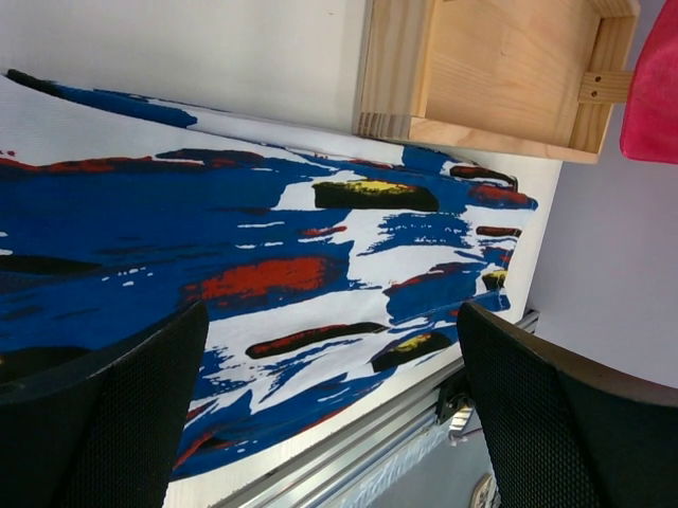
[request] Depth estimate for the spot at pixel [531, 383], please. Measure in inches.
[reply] 3.6 in
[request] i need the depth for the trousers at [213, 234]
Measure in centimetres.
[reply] 23.4 cm
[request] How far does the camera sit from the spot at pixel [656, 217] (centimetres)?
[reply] 72.3 cm
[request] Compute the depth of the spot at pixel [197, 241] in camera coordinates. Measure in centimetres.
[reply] 22.8 cm
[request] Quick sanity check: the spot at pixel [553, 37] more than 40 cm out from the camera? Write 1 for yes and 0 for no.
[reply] 1
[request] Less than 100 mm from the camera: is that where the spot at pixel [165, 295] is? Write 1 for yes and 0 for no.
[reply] 0
